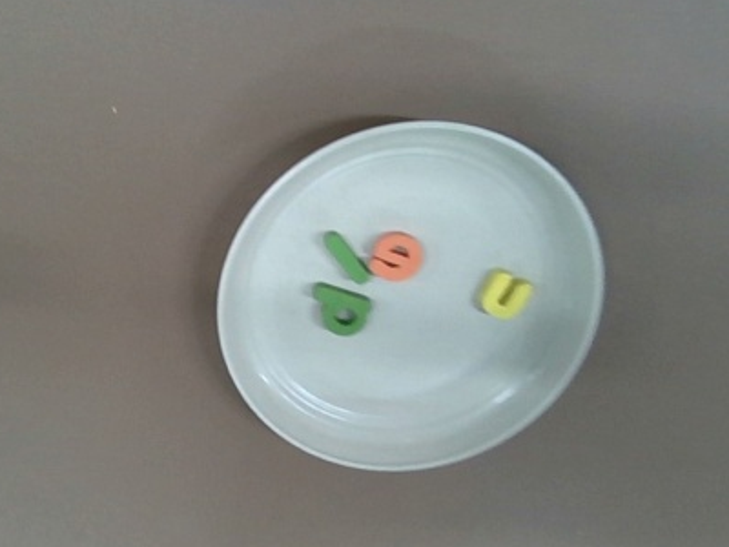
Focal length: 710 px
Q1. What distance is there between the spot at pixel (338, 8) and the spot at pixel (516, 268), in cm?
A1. 16.1 cm

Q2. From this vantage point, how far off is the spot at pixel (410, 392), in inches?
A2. 16.3 in

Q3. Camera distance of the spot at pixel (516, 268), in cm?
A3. 38.8 cm

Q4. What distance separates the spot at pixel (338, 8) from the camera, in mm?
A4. 332 mm

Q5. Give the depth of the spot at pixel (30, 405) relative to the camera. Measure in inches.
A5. 15.3 in

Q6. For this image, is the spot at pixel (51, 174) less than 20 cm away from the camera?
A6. Nope

